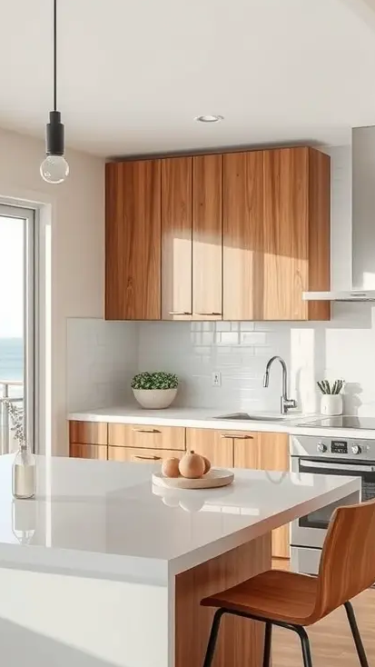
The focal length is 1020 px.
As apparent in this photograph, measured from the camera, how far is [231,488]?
3.44m

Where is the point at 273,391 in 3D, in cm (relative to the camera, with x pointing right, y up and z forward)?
(54, -36, 642)

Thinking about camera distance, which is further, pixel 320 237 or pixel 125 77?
pixel 320 237

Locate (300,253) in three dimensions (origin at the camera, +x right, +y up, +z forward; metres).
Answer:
(0.65, 0.46, 5.90)

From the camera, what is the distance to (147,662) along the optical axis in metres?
2.61

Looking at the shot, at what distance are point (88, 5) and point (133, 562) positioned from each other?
2.04 meters

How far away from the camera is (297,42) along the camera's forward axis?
3996 millimetres

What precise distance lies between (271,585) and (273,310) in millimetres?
2887

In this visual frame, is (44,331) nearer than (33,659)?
No

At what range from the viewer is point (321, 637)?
178 inches

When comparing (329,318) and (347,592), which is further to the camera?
(329,318)

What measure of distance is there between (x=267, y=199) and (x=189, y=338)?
118cm

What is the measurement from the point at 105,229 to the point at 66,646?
4.10 meters

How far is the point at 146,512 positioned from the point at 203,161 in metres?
3.60

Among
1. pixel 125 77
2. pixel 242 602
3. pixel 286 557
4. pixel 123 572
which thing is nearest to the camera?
pixel 123 572

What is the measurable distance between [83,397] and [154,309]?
27.9 inches

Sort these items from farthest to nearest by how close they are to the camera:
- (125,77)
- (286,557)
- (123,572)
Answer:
(286,557), (125,77), (123,572)

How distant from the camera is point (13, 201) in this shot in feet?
19.2

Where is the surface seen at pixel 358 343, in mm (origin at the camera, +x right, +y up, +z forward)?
(1028, -58, 6168)

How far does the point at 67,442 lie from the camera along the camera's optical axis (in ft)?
20.4

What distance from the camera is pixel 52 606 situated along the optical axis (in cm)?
277

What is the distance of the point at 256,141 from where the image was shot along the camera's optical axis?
6009 millimetres

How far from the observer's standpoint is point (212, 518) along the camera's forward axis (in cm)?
291
